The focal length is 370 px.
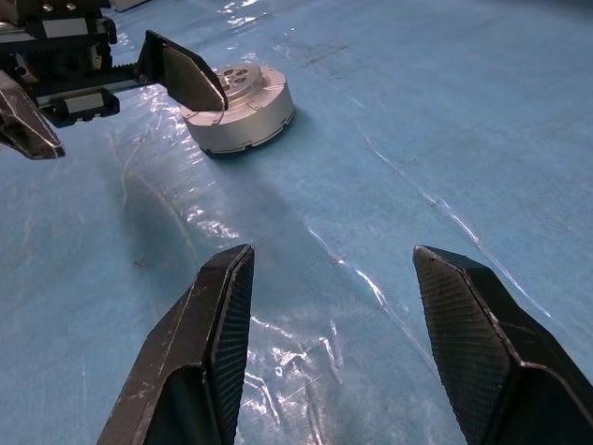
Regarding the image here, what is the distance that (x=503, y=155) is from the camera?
24.4 cm

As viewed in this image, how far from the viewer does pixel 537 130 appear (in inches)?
9.91

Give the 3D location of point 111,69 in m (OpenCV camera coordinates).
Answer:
(-0.102, -0.084, 0.203)

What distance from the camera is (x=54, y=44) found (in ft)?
0.571

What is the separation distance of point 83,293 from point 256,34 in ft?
1.321

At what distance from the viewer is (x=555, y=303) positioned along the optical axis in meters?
0.171

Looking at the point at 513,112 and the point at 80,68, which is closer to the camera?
the point at 80,68

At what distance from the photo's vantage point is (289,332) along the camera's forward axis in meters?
0.189

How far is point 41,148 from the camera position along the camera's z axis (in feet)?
0.435

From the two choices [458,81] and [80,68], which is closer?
[80,68]

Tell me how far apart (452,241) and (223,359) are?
0.171 meters

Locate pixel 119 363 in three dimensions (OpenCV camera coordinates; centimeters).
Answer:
(-9.8, 7.8, 20.2)

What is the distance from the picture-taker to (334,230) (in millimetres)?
232

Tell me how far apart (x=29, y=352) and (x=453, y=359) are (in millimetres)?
244

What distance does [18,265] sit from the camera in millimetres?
279

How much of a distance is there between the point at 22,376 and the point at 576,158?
353mm

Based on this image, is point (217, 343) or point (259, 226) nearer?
point (217, 343)
